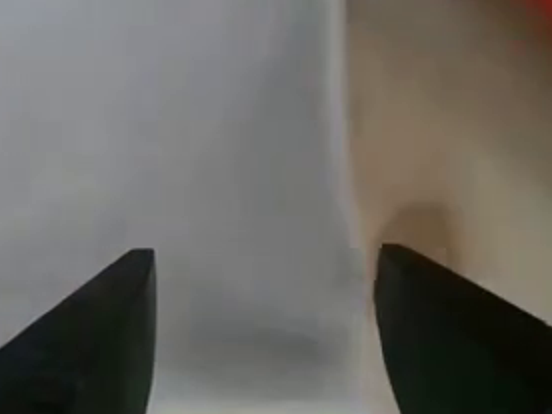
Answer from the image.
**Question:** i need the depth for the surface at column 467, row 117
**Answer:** Estimated at 0.128 metres.

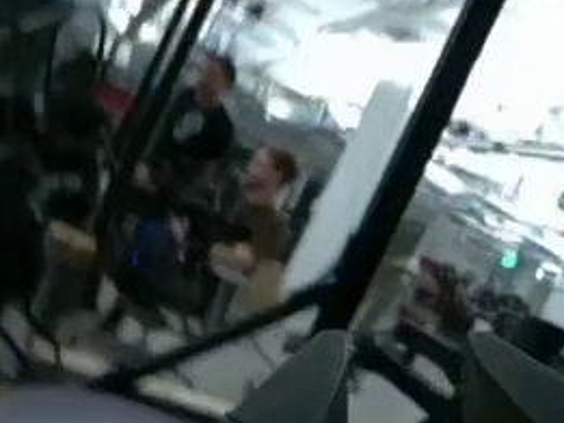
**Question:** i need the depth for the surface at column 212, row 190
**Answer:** Estimated at 2.313 metres.

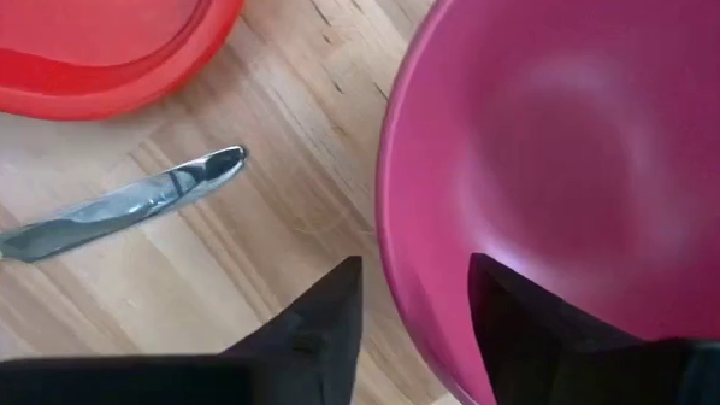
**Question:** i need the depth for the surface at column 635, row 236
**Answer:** Estimated at 0.145 metres.

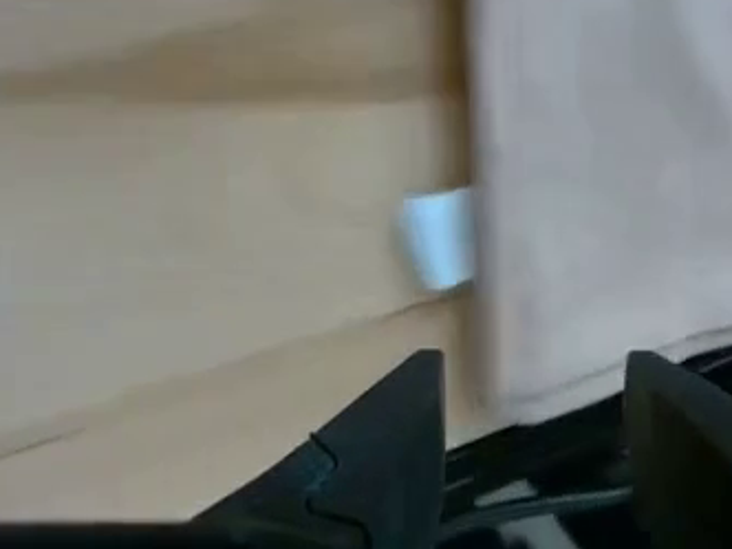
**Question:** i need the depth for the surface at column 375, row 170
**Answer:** Estimated at 0.175 metres.

